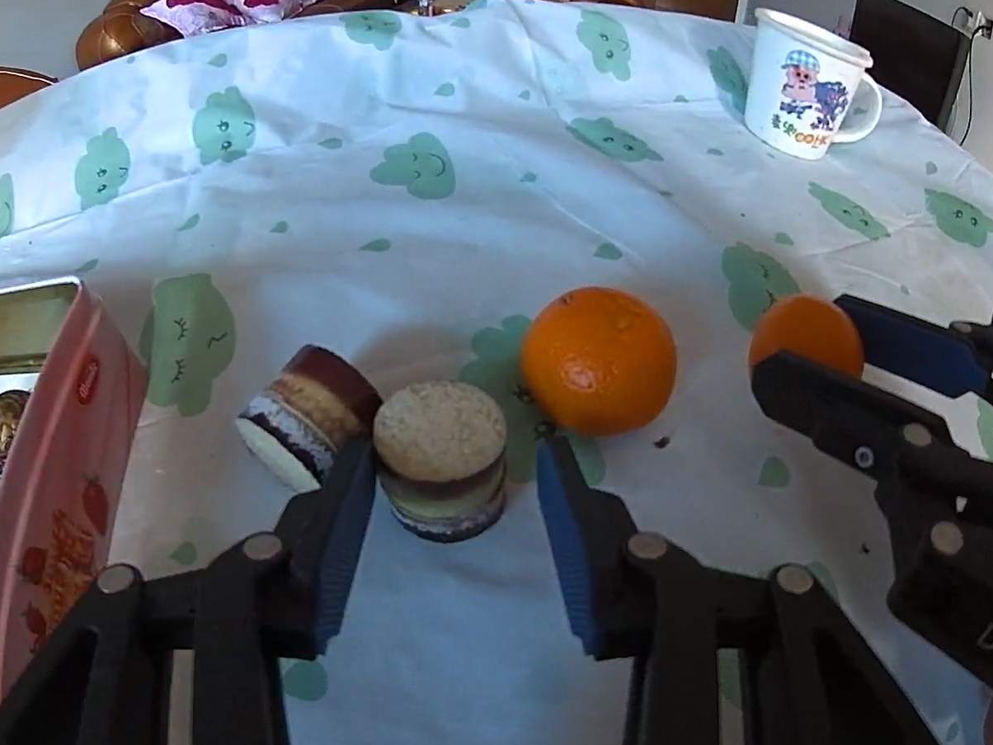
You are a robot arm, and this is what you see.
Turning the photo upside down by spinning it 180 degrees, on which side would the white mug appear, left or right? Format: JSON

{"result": "left"}

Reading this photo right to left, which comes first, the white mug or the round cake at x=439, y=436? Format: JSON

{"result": "the white mug"}

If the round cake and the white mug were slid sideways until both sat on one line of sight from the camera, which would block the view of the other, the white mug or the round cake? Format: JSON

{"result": "the round cake"}

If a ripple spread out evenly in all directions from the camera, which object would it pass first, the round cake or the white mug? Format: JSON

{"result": "the round cake"}

